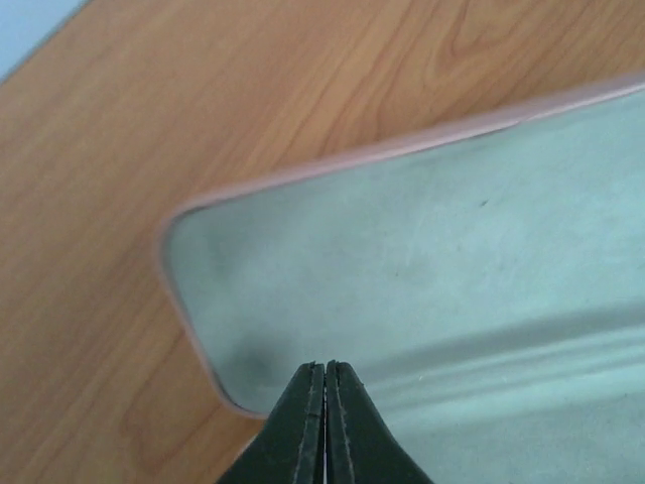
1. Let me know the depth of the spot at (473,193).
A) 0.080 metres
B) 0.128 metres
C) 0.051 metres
B
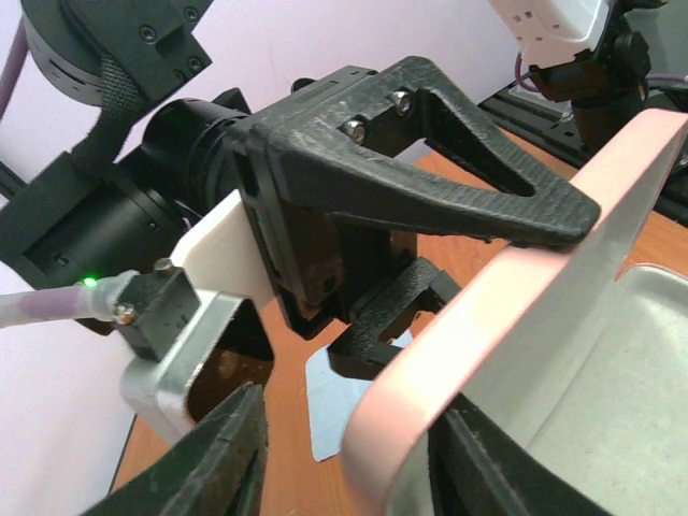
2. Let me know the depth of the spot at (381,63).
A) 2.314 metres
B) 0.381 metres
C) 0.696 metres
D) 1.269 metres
C
